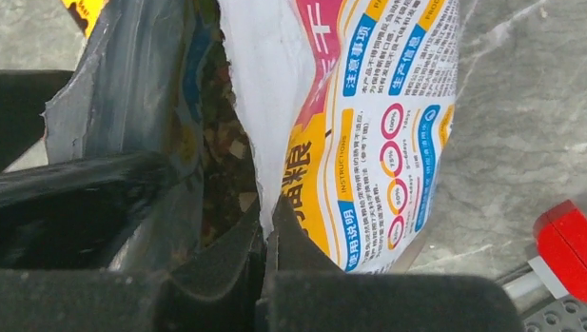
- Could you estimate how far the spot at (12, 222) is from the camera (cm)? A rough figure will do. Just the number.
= 9
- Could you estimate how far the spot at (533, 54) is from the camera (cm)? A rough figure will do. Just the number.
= 31
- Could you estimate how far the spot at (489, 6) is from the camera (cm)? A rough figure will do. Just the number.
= 32
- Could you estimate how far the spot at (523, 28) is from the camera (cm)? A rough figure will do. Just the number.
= 31
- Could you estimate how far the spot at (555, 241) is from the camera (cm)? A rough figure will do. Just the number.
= 29
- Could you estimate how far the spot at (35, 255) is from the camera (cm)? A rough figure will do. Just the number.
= 9
